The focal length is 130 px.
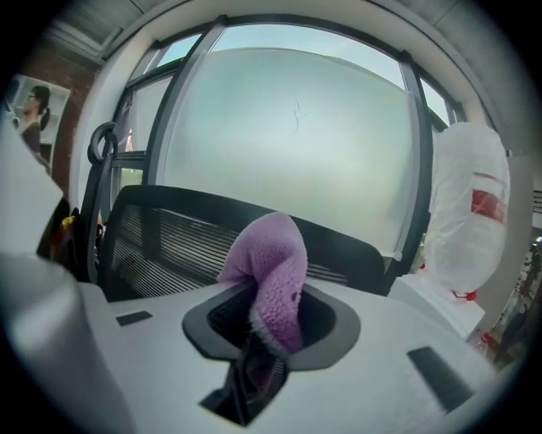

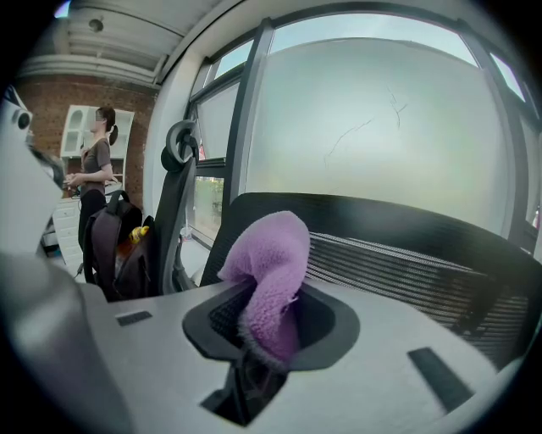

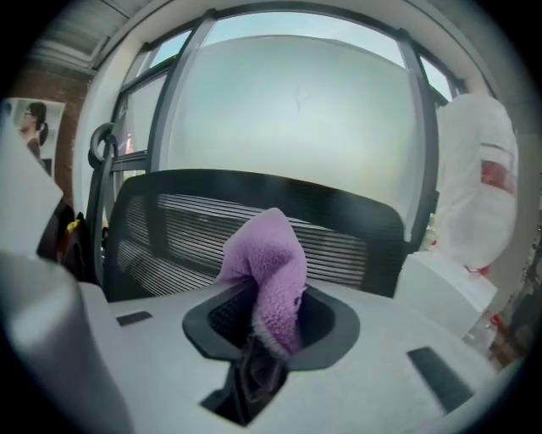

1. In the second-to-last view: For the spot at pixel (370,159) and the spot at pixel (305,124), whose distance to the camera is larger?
the spot at pixel (305,124)
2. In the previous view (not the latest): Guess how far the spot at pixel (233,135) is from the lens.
~708 millimetres
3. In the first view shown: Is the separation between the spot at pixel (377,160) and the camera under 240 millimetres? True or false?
false
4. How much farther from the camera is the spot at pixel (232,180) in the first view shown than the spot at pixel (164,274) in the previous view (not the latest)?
359 millimetres
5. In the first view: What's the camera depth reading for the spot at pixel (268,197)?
~660 millimetres
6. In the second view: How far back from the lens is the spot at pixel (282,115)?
~642 millimetres
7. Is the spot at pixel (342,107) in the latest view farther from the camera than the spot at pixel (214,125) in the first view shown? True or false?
false
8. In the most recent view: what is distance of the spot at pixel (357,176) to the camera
~585 millimetres
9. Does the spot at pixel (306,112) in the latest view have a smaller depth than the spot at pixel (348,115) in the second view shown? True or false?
false
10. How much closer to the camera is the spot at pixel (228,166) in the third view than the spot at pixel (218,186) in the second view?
395 millimetres
